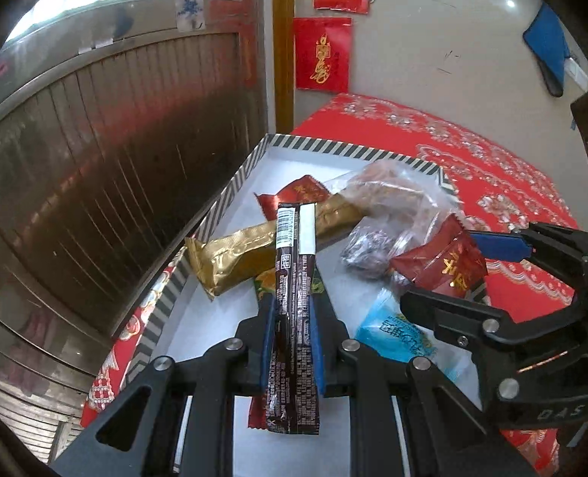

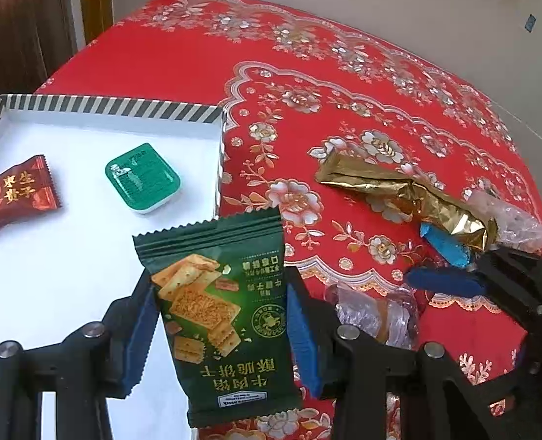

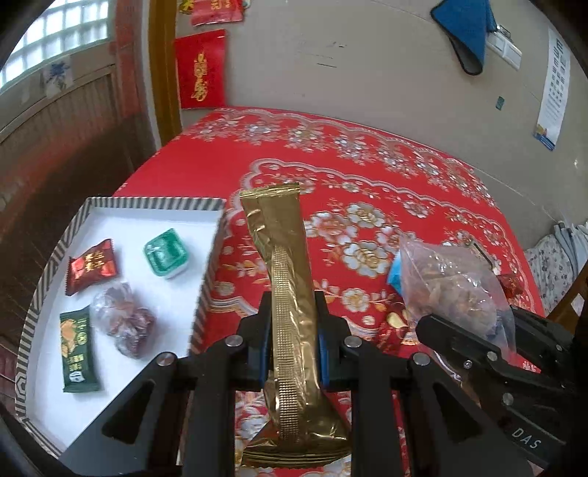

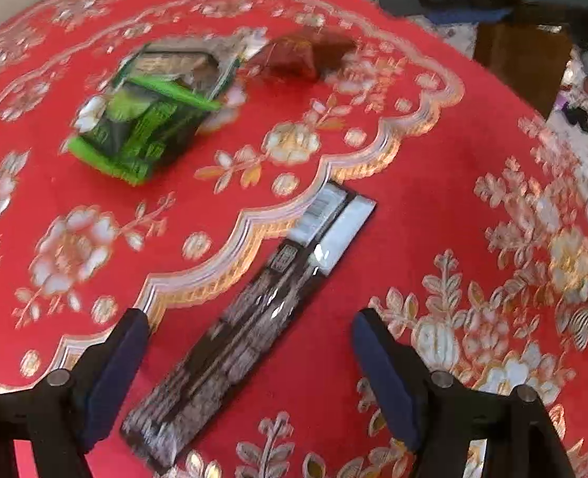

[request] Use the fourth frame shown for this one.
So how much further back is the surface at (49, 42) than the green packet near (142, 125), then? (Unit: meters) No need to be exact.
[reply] The surface at (49, 42) is 0.08 meters farther back.
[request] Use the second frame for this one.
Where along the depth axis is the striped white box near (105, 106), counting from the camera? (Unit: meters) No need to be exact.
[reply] Roughly 0.21 meters.
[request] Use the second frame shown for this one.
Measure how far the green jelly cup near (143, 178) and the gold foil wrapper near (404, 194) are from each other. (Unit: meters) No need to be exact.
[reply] Roughly 0.21 meters.
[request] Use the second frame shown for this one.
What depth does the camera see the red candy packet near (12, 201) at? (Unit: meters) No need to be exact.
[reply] Roughly 0.15 meters from the viewpoint.
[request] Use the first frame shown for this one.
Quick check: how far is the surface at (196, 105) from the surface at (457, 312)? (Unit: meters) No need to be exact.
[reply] Around 0.51 meters, point to point.
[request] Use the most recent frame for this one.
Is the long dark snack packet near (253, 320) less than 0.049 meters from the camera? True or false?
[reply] false
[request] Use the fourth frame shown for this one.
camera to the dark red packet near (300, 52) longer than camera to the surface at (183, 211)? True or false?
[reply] true
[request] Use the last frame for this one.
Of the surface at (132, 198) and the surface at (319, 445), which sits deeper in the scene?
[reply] The surface at (132, 198) is deeper.
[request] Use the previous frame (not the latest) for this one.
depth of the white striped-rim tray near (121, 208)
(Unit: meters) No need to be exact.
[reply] Its depth is about 0.24 meters.
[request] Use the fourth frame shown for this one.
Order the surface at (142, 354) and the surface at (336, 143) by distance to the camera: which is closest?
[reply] Looks like the surface at (142, 354).
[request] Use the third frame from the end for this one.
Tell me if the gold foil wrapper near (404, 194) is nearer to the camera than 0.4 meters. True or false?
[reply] true
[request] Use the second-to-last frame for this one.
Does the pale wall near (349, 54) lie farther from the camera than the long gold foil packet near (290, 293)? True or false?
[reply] true
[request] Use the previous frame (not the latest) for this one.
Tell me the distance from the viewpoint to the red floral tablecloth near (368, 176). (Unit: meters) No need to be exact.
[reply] Depth: 0.38 meters.
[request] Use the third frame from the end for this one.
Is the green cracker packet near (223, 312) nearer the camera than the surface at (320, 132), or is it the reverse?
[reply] The green cracker packet near (223, 312), I think.
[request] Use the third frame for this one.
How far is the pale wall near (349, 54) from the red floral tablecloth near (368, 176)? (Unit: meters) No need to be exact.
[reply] Looks like 0.38 meters.
